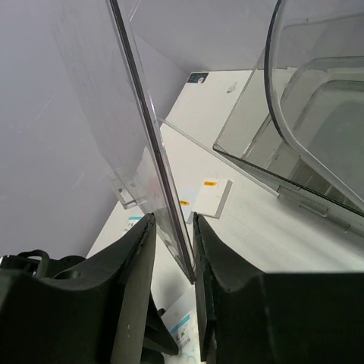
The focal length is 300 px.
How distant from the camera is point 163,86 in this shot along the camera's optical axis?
0.970 m

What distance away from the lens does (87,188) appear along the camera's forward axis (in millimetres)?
954

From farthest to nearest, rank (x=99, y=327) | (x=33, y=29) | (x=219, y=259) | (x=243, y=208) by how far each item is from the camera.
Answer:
1. (x=33, y=29)
2. (x=243, y=208)
3. (x=219, y=259)
4. (x=99, y=327)

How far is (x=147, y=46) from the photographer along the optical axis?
91.5 centimetres

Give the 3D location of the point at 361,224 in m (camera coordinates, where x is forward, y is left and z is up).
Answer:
(0.298, -0.184, -0.044)

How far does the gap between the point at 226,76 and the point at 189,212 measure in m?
0.378

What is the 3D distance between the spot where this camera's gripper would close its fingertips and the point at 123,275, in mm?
72

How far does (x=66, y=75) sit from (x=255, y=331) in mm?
928

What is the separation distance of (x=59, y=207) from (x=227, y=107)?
23.66 inches

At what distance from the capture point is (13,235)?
2.950 feet

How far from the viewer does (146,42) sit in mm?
910

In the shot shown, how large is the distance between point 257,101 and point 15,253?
0.872 metres

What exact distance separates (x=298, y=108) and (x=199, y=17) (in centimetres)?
33.0

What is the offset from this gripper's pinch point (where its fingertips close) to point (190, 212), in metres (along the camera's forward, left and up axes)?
(0.480, -0.022, -0.046)

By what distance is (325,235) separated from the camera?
1.270 ft

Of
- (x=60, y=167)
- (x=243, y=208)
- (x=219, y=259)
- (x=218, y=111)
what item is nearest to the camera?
(x=219, y=259)

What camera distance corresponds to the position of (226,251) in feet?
0.311

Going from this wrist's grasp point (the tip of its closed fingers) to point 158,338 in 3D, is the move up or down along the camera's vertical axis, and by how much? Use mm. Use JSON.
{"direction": "down", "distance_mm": 204}

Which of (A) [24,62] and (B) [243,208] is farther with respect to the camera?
(A) [24,62]

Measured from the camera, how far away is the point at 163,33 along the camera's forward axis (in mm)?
781

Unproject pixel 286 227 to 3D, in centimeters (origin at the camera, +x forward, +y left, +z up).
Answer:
(44.0, -15.6, -6.9)

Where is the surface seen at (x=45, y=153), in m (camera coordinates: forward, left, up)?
(0.875, 0.399, 0.085)

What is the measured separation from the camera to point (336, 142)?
0.370m

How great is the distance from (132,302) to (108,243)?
84.6 centimetres

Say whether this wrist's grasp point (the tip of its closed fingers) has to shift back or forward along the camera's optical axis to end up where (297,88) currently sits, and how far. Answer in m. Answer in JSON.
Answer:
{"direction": "forward", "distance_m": 0.260}

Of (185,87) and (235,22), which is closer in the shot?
(235,22)

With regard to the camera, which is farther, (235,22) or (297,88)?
(235,22)
